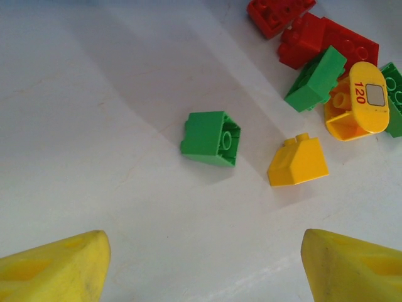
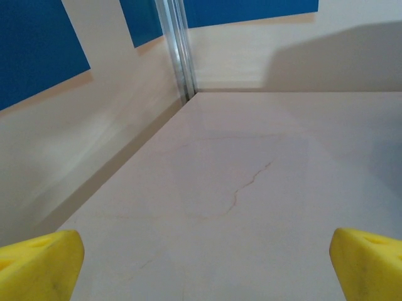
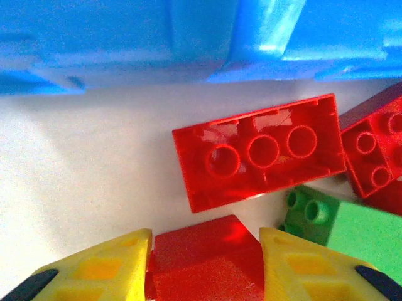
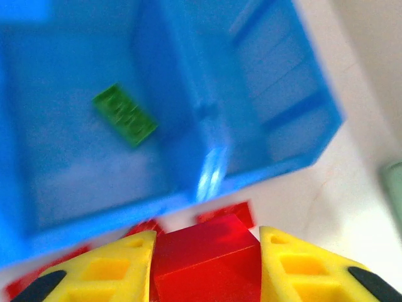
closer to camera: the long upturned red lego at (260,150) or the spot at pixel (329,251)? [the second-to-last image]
The spot at pixel (329,251).
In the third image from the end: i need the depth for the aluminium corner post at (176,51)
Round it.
53 centimetres.
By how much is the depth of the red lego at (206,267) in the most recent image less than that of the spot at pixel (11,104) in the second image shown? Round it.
20 centimetres.
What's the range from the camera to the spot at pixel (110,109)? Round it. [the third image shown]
10 centimetres.
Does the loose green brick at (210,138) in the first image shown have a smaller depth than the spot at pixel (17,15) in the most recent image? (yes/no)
Yes.
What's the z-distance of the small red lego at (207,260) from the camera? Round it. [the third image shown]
8 centimetres.
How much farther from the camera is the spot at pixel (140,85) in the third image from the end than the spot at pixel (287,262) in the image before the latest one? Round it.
40 centimetres.
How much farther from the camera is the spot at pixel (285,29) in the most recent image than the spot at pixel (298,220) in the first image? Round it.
8 centimetres.
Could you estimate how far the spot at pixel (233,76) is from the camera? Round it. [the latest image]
35 centimetres.
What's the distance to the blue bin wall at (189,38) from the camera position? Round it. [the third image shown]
5 centimetres.
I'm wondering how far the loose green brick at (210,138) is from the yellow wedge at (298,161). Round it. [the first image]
7 centimetres.
